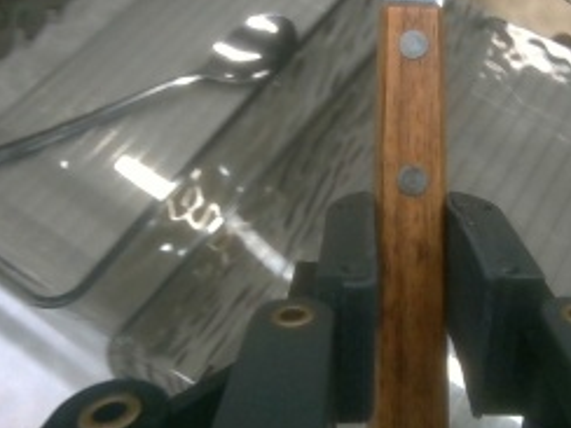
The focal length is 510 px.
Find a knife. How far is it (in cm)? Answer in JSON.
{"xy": [408, 426], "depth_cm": 8.1}
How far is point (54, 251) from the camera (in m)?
0.225
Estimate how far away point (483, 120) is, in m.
0.265
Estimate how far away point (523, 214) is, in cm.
24.0
